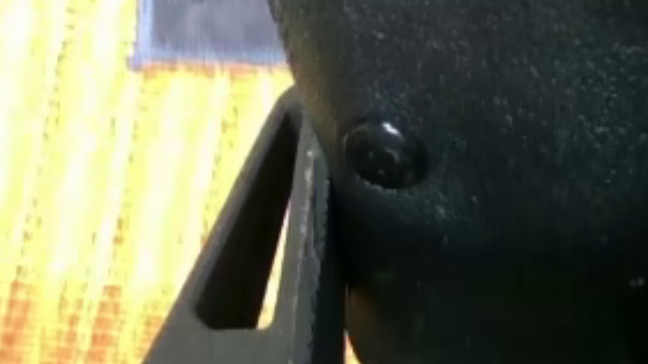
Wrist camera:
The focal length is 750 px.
Is the spot at column 598, row 26 farther from the camera than the spot at column 259, row 14?
no

Of the spot at column 411, row 256 and the spot at column 609, row 51, which lies nearer to the camera?
the spot at column 609, row 51

how far away is the spot at column 411, row 256 from the spot at column 372, row 187
(Unit: millimetres)
11 millimetres

the spot at column 104, row 153 or the spot at column 372, row 187 nearer to camera
the spot at column 372, row 187

Compute the depth of the spot at column 400, row 192 in camera coordinates. (Unit: millimetres)
85 millimetres

